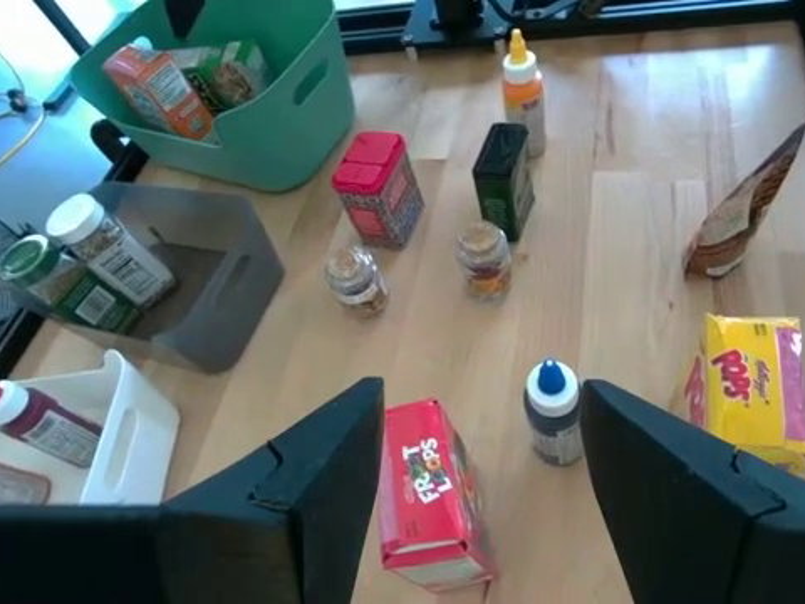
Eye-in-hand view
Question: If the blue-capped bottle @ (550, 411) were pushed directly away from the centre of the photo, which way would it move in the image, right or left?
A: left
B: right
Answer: B

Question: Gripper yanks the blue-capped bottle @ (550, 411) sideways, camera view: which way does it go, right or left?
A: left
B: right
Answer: A

